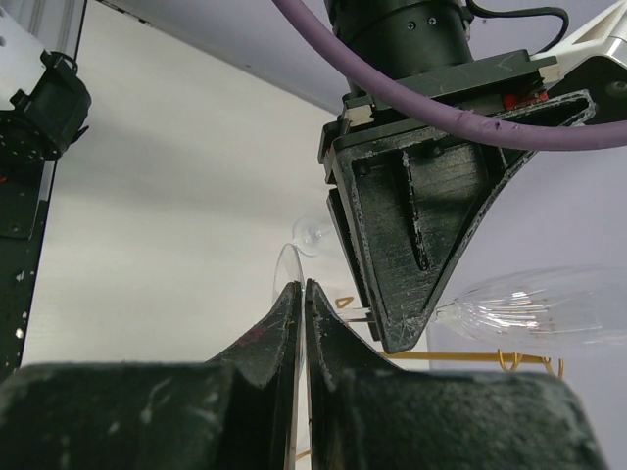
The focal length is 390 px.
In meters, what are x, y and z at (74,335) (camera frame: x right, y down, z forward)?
(-0.263, 0.107, 0.418)

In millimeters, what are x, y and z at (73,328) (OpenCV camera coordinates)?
(-264, 100, 419)

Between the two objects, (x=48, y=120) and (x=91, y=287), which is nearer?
(x=48, y=120)

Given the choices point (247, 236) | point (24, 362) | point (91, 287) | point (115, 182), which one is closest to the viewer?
point (24, 362)

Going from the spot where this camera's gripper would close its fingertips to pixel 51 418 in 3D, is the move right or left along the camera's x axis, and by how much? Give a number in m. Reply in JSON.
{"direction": "left", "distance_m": 0.017}

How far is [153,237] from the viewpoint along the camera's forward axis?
499 millimetres

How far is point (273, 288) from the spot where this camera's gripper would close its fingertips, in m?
0.448

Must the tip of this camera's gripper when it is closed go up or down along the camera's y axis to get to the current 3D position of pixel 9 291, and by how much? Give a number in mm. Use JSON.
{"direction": "down", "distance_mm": 34}

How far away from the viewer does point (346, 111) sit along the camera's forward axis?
0.140m

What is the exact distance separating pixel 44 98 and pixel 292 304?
332 millimetres

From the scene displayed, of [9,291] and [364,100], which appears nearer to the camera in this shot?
[364,100]

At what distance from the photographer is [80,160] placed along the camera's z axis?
0.463 m

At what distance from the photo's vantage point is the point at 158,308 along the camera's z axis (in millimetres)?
482

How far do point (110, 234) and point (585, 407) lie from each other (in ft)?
2.491

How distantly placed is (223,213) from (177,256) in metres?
0.097

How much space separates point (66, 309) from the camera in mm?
419

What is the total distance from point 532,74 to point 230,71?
59.1 centimetres

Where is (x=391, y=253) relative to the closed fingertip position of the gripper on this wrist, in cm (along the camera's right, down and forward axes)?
(3.5, -1.4, 0.4)

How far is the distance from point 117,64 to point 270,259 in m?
0.351

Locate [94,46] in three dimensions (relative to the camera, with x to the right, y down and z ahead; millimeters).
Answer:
(-293, -256, 507)

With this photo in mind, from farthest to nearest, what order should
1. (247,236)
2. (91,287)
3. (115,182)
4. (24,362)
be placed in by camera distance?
(247,236) → (115,182) → (91,287) → (24,362)

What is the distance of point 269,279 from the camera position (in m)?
0.600

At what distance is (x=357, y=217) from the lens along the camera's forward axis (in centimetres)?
14.8

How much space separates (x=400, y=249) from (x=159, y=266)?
0.416 meters

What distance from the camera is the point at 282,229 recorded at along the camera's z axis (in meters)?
0.639

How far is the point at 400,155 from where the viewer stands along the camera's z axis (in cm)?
14.4

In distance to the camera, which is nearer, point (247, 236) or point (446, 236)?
point (446, 236)
